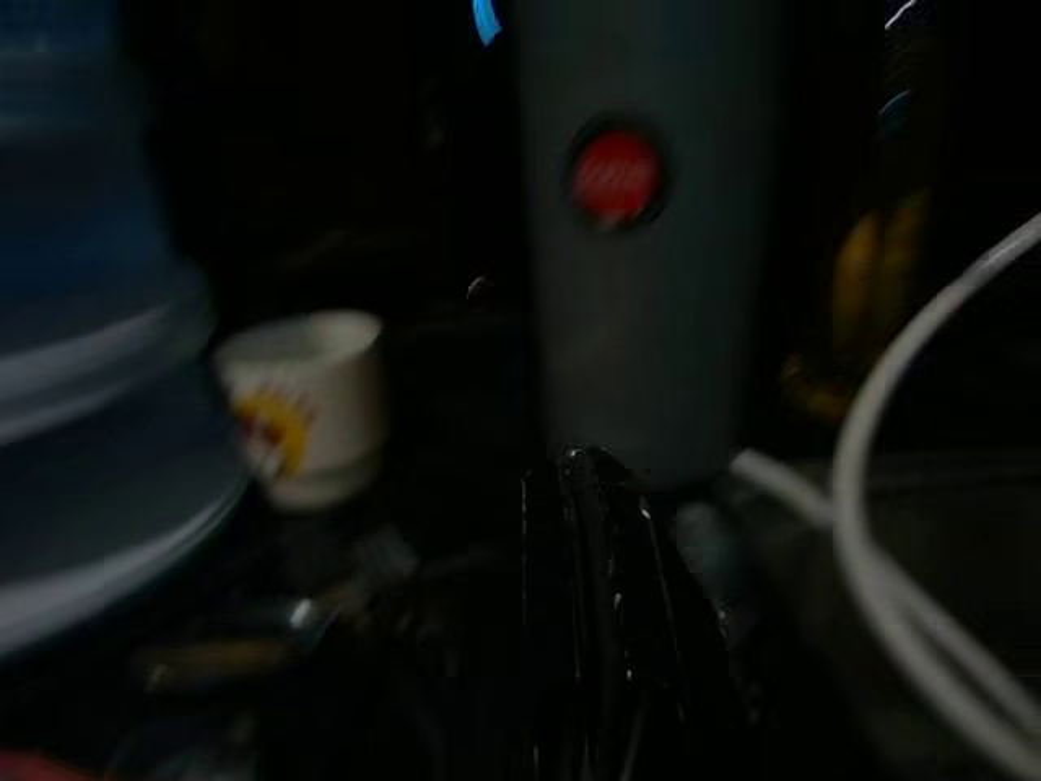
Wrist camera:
Question: Need to know how long the white cup is before moving on. (Unit: cm) No need to be exact. Number only.
Answer: 10

Question: Set the gripper width for the white cup: how wide is it in cm? No need to be exact. Number only.
Answer: 7

Question: Work out how far the white cup is from the camera's viewpoint. (Unit: cm) No need to be exact. Number only.
Answer: 30

